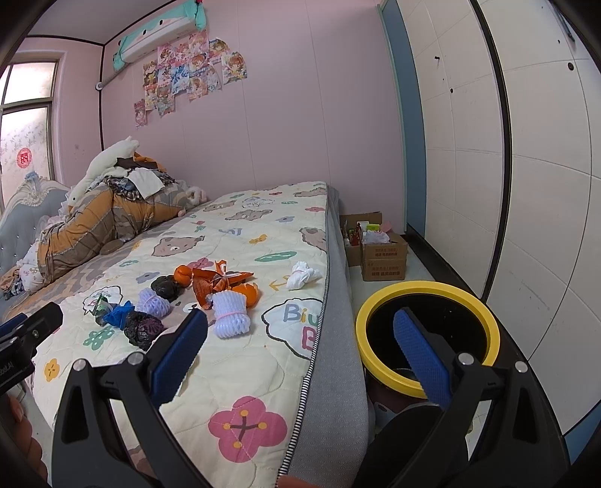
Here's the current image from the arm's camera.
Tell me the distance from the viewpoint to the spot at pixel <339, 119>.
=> 158 cm.
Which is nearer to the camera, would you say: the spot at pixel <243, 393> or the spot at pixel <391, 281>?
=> The spot at pixel <243, 393>.
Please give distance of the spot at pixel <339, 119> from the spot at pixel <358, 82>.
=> 36 cm.
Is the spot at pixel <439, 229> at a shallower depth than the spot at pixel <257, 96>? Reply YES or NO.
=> YES.
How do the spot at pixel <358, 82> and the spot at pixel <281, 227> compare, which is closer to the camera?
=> The spot at pixel <281, 227>.
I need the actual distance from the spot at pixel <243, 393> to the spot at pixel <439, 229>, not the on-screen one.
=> 136 cm.
